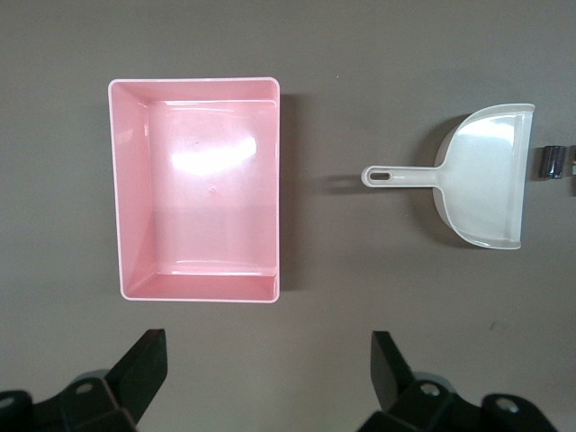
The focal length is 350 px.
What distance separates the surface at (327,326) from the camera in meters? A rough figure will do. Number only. 0.62
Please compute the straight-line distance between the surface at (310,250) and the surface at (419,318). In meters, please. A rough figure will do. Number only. 0.23
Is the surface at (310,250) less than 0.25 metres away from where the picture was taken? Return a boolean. False
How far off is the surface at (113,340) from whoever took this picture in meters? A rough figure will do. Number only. 0.64
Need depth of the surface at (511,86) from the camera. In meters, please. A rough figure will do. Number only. 0.56
